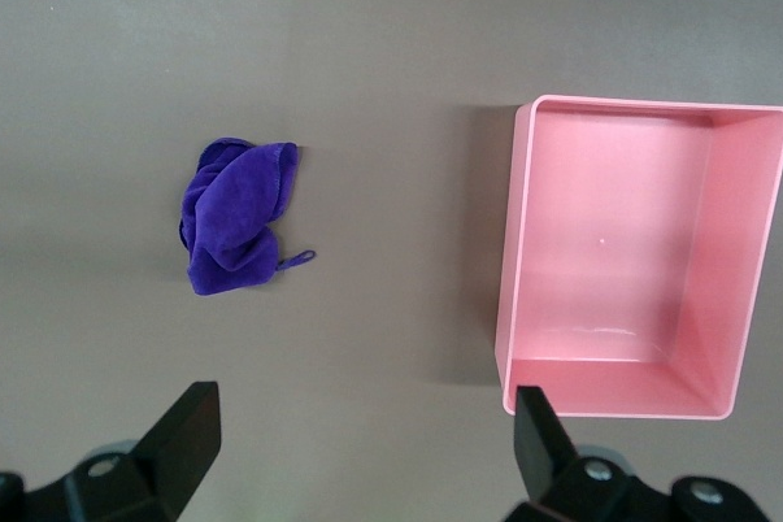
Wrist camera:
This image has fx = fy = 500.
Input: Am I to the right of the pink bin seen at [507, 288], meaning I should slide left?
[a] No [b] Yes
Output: [a] No
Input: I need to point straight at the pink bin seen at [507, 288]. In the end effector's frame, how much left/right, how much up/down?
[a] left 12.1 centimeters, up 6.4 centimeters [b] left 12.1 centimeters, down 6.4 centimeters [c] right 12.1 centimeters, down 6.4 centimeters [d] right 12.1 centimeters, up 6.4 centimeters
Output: [c] right 12.1 centimeters, down 6.4 centimeters
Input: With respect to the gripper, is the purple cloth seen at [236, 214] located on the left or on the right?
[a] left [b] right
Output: [a] left
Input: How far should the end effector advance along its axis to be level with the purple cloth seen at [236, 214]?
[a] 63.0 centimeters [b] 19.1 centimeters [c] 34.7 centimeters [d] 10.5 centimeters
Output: [c] 34.7 centimeters
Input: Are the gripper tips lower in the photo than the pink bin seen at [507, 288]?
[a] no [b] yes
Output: [b] yes
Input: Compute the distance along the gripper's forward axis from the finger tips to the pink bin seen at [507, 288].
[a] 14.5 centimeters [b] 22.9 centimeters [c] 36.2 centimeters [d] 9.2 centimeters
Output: [c] 36.2 centimeters
